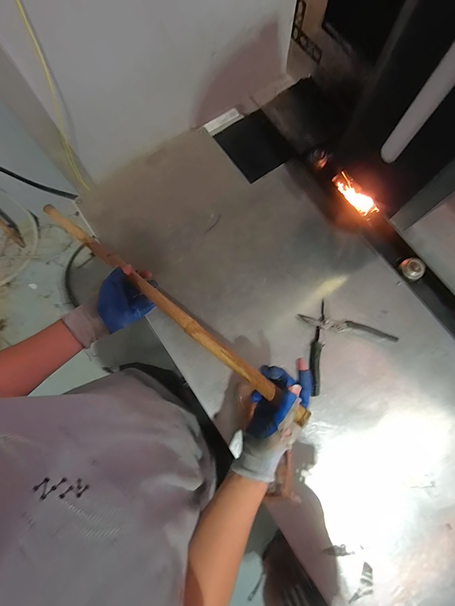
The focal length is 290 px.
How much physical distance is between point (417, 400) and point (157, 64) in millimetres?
1662

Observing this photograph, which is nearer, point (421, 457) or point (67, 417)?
point (67, 417)

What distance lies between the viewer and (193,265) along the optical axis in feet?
2.19

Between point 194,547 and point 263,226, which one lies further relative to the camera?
point 263,226

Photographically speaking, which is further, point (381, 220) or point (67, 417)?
point (381, 220)

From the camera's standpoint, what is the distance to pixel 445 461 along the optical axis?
22.35 inches

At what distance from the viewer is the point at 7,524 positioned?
0.20 m

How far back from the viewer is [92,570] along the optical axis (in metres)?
0.21

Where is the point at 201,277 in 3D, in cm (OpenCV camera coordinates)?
(-5.9, -5.9, 66.3)

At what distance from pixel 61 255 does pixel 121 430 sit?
152.1 cm

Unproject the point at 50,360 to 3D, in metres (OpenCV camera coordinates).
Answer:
(-0.287, 0.094, 0.473)

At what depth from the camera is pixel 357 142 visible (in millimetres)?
466

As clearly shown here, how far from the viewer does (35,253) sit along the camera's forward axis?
61.61 inches

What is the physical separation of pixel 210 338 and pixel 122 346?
103.5cm

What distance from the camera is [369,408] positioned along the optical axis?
1.937 feet

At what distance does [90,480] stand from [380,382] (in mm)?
552

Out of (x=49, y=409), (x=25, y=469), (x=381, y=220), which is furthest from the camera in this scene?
(x=381, y=220)

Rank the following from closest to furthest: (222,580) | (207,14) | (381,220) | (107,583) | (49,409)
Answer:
(107,583) < (49,409) < (222,580) < (381,220) < (207,14)

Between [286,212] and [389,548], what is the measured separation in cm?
69.6

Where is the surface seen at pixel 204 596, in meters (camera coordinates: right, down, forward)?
(-0.029, 0.367, 0.366)

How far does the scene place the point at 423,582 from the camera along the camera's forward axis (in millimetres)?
506

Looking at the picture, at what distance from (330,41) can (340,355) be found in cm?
71.0

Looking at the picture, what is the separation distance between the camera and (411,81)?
0.35m
